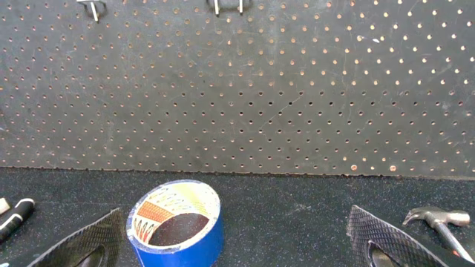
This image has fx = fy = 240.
How far forward is the pegboard located at (x=300, y=86), measured from the fingertips along where the gripper points? Measure in cm. Number only.
23
The tape roll located at (x=175, y=219): does the gripper go up or down in its camera picture to point straight at it?
down
what's the in-plane offset to the hammer located at (x=438, y=217) from the tool tip's line
Measure in cm. Number only. Positive means right and up.
22, -13
Give me the depth of the hammer located at (x=438, y=217). Measure in cm. Number only.
26
Estimate how far the pegboard located at (x=300, y=86) sits to the left or right of the gripper tips. Measure in cm. Number only. Positive means right.
8
